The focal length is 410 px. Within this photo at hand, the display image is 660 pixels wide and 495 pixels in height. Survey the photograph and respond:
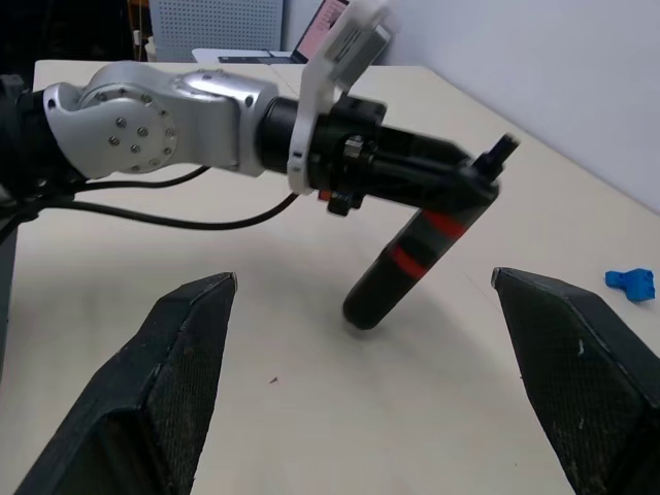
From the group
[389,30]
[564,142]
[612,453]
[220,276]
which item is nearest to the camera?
[612,453]

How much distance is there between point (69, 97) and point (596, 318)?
26.6cm

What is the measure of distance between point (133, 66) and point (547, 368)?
255mm

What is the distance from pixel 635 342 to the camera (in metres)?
0.065

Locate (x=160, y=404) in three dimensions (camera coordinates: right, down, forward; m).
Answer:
(-0.025, 0.024, 0.061)

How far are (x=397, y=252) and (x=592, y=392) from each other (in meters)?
0.198

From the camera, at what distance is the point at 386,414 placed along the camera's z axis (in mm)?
280

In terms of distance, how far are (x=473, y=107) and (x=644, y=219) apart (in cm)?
36.1

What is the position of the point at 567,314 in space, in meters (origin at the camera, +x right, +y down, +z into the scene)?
(0.044, 0.012, 0.073)

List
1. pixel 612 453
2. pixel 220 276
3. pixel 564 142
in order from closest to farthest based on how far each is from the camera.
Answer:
pixel 612 453
pixel 220 276
pixel 564 142

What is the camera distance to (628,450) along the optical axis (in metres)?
0.060

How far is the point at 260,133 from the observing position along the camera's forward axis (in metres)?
0.243

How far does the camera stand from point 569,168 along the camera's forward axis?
26.08 inches

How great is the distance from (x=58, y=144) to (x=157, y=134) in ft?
0.182

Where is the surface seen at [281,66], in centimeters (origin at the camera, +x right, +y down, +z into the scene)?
(-8.2, -34.9, 77.0)

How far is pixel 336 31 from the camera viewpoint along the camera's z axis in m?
0.197

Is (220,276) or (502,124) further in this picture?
(502,124)

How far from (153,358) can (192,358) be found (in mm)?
10

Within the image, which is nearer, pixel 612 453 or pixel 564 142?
pixel 612 453

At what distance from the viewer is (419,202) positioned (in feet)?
0.748

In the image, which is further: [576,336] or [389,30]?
[389,30]

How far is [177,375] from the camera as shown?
2.63 inches

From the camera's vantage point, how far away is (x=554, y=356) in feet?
0.251
